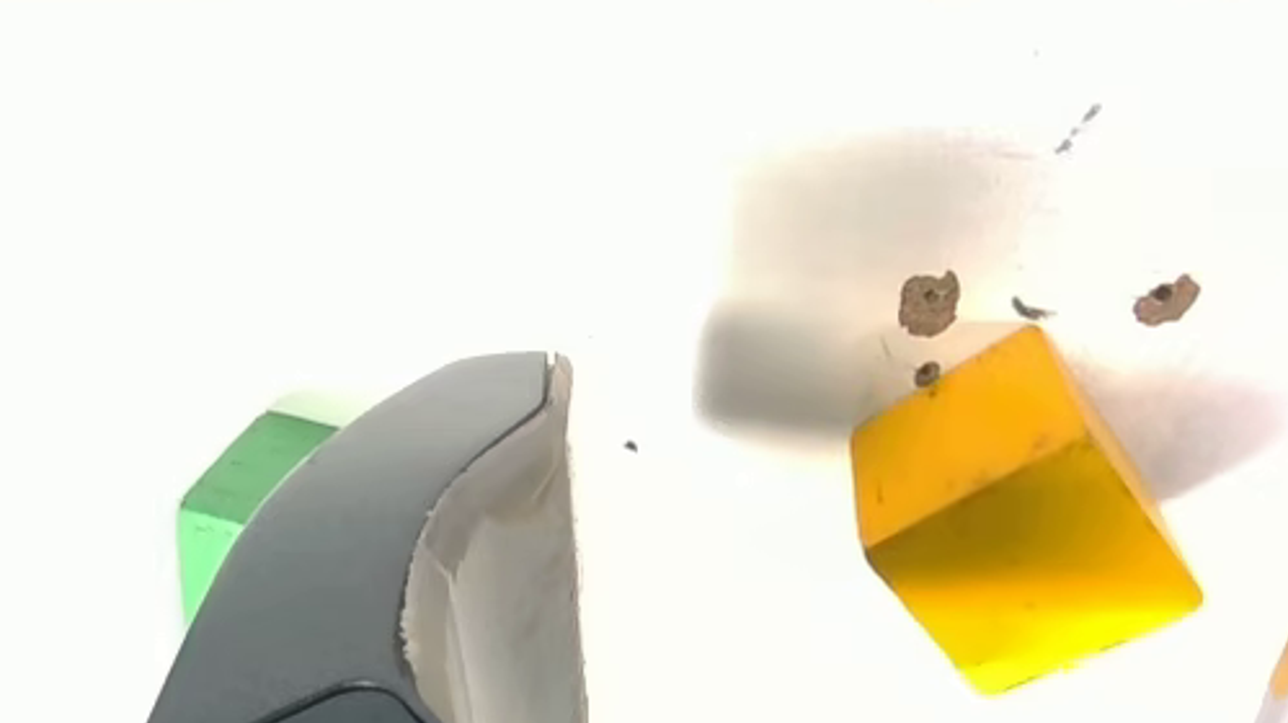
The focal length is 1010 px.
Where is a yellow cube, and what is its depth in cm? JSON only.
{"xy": [1013, 528], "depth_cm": 16.0}
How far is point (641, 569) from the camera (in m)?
0.225
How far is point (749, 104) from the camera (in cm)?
17.1
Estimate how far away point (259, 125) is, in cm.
19.0
